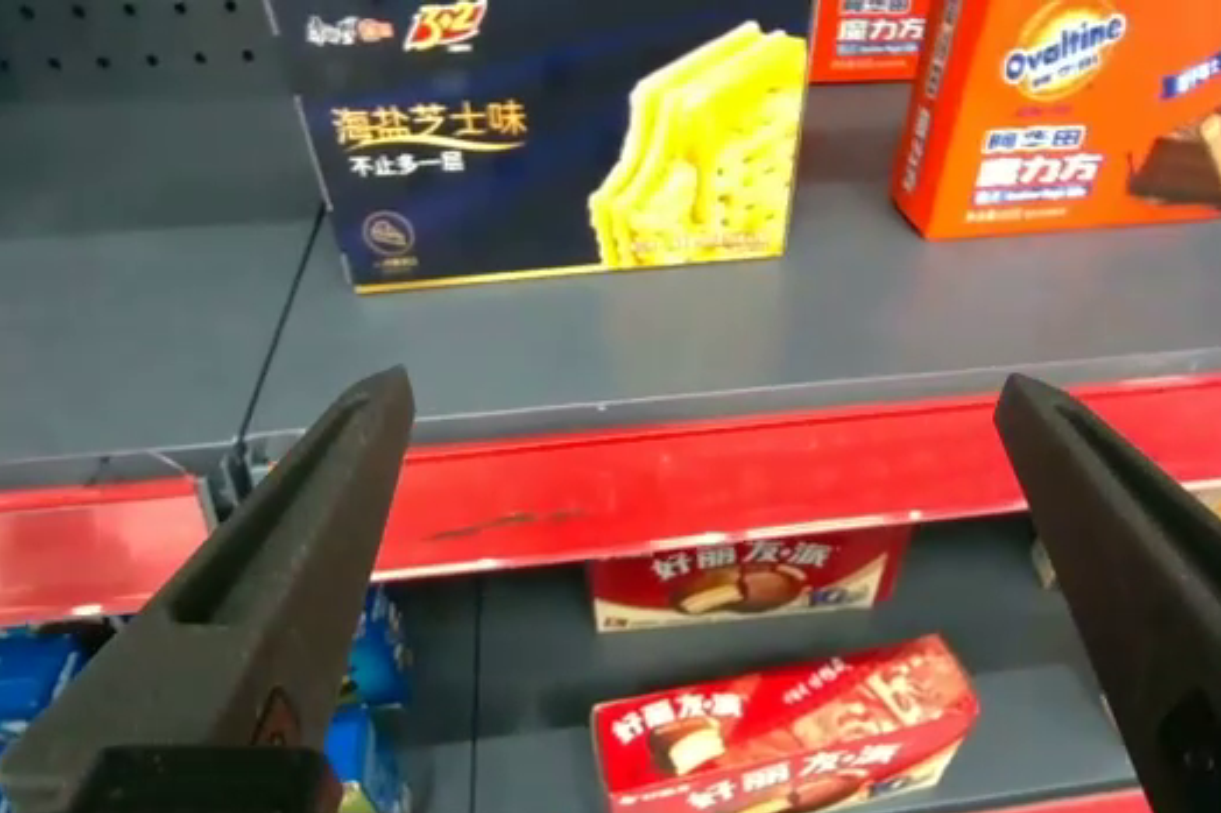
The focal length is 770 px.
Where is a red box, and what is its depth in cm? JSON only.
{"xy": [812, 737], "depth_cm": 49.6}
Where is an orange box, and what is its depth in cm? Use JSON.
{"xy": [1112, 112], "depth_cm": 29.6}
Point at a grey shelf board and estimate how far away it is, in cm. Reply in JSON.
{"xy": [884, 317], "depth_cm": 28.2}
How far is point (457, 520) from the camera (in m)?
0.25
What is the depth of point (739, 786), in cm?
49.8
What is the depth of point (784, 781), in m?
0.51
